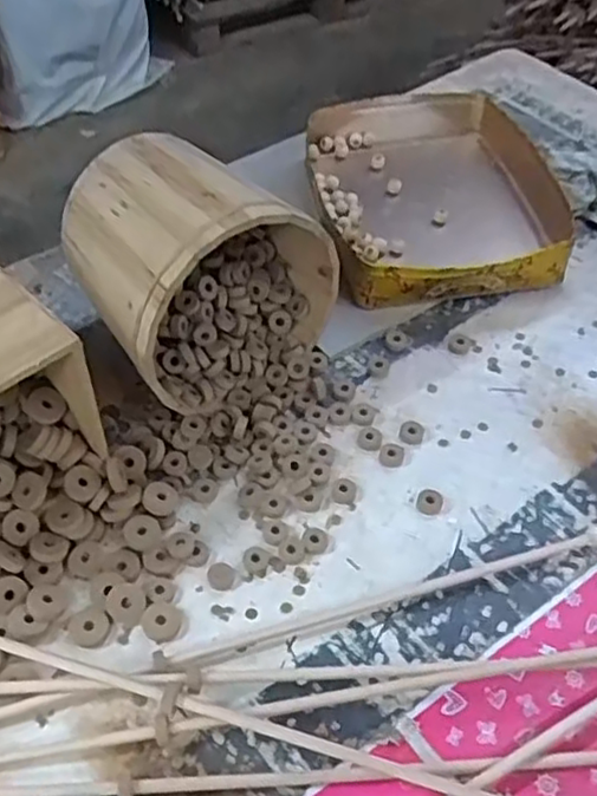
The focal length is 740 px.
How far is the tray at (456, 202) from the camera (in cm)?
98.3
